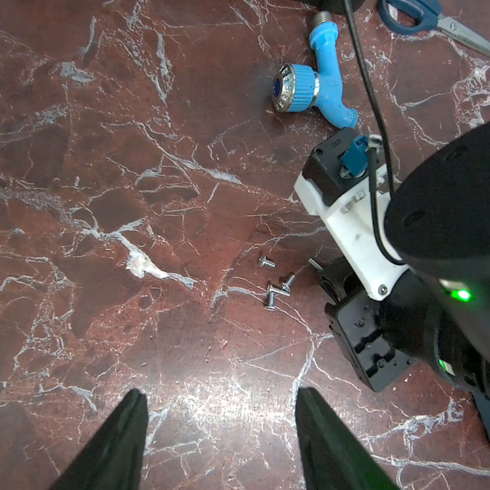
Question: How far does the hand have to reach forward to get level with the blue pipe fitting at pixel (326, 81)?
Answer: 239mm

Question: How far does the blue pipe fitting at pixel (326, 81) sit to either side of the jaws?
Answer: 101mm to the right

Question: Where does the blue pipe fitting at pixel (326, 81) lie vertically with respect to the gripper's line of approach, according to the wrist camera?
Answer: 101mm up

